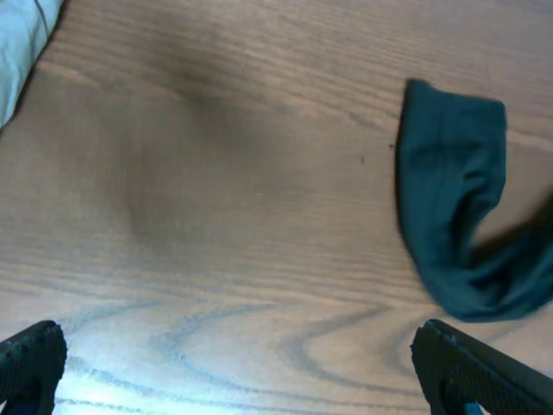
**I want to know how far the black garment at (493, 288) is from the camera. Roughly is fine. Reply in plain English.**
Measured from the camera, the black garment at (493, 288) is 15 inches away.

**Tell me the sideways offset of the black garment at (493, 288) relative to the end effector. Roughly is fine. Reply in plain English.**
I need to move sideways to line up with the black garment at (493, 288), and the move is 10 inches right.

